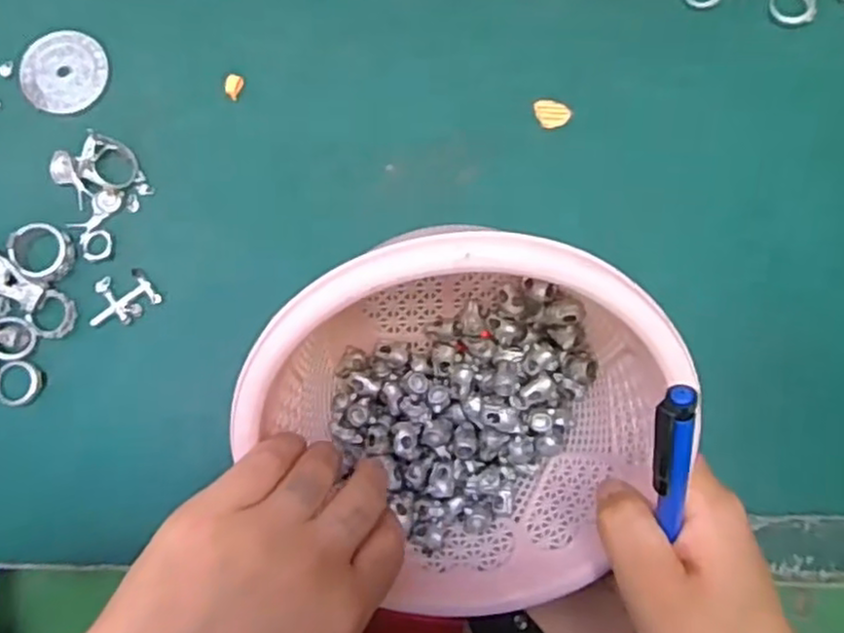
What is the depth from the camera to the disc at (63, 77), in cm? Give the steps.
Edges: (18, 72), (109, 72)
Real size across the view ≈ 4.5 cm
Size in pixels = 109 − 18 = 91 px
Focal length ≈ 720 px
Distance = focal length × real size ÷ size in pixels = 720 × 4.5 ÷ 91 = 35.6 cm
